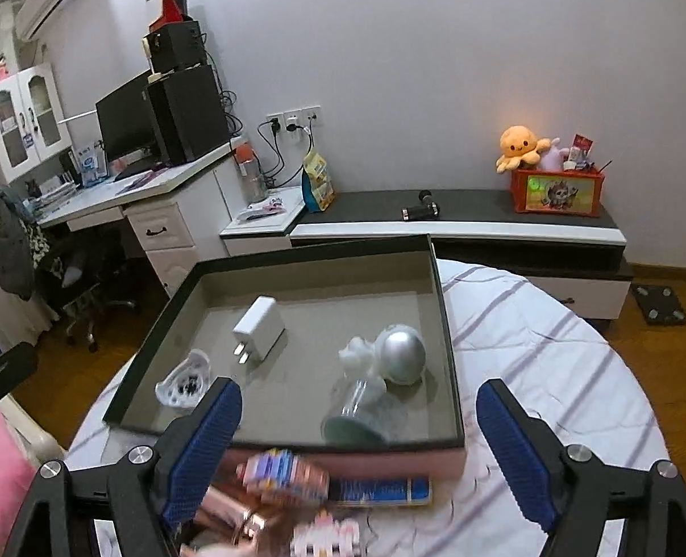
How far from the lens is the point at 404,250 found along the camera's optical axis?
372 millimetres

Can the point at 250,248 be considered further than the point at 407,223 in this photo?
Yes

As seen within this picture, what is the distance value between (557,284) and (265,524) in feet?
3.781

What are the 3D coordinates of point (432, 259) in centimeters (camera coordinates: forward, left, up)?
(33.7, -8.8, 1.9)

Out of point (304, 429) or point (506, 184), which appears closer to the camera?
point (304, 429)

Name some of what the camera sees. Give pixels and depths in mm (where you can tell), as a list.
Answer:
- clear cup (361, 414)
- tray (307, 319): 370 mm
- striped cloth (535, 346): 278 mm

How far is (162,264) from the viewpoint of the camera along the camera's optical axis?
130.0 centimetres

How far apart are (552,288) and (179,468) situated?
4.015ft

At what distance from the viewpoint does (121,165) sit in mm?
1702

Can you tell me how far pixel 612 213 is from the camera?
1149 mm

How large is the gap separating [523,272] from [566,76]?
76.7 cm

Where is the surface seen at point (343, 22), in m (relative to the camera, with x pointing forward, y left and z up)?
(1.065, 0.008, 0.964)

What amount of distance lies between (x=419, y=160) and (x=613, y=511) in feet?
4.582

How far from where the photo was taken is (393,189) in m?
1.426

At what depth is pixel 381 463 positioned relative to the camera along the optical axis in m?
0.194

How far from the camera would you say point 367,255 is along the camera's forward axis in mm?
381

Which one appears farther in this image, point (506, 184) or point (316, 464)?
point (506, 184)

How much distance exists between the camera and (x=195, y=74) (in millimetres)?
1140
